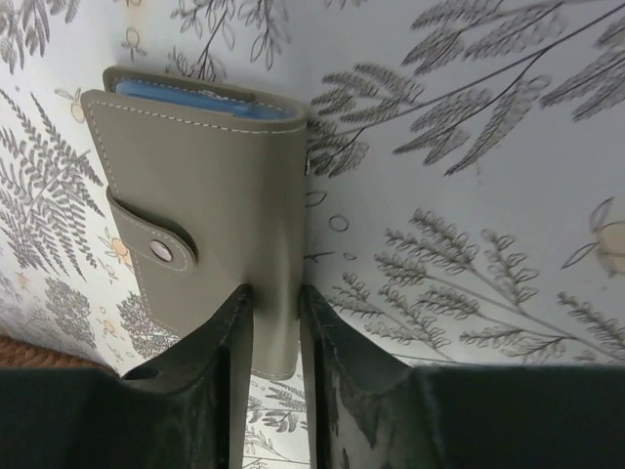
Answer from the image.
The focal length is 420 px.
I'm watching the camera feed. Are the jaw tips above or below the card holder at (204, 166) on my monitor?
below
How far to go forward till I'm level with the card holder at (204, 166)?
1.6 centimetres
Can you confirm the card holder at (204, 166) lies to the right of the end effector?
nope
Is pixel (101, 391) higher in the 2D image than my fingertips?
nope
